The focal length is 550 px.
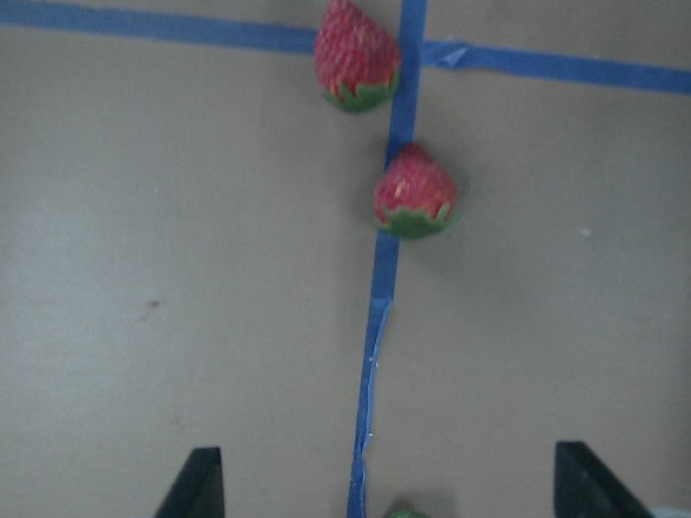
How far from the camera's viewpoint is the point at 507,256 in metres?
0.23

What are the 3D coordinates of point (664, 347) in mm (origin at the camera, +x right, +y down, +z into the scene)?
(144, 40, 246)

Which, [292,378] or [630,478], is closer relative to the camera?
[292,378]

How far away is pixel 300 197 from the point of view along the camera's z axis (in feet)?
0.72

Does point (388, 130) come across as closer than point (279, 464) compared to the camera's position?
Yes

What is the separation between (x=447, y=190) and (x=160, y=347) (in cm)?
13.2

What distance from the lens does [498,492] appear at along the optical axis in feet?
0.83

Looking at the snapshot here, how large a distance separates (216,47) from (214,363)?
0.13 meters

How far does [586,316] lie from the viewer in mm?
240

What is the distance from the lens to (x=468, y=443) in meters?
0.25

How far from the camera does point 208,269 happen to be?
0.727ft

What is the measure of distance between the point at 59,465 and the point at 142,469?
35 millimetres

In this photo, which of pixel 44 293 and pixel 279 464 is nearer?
pixel 44 293

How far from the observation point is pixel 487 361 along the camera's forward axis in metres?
0.24

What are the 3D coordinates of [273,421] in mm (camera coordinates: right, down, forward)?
(-31, 70, 236)

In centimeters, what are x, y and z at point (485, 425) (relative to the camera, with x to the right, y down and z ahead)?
(6.3, 7.5, 24.5)

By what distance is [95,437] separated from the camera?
23.0 cm

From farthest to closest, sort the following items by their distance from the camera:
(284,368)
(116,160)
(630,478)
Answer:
(630,478)
(284,368)
(116,160)

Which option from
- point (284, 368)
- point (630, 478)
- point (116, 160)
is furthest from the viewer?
point (630, 478)

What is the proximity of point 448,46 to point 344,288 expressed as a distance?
4.14 inches

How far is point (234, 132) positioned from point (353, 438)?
0.459 ft

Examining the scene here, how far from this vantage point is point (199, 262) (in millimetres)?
221

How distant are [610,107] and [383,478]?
187mm
